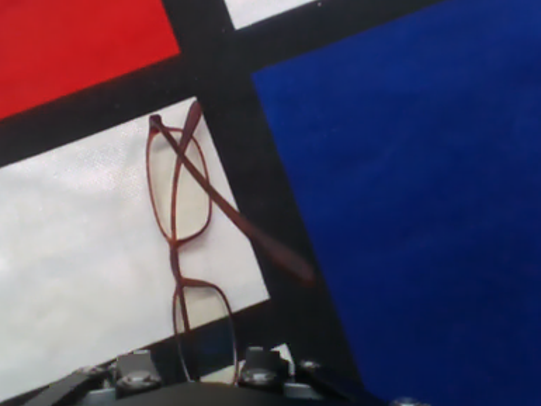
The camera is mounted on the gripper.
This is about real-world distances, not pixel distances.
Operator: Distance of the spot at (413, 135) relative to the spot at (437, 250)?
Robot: It's about 2.1 in.
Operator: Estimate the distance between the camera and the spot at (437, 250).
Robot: Roughly 11.6 in.
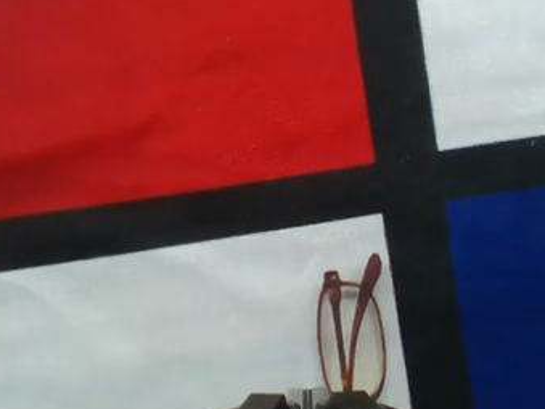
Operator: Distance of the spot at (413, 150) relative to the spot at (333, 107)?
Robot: It's about 1.5 in.
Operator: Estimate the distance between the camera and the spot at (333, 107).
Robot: Roughly 11.6 in.
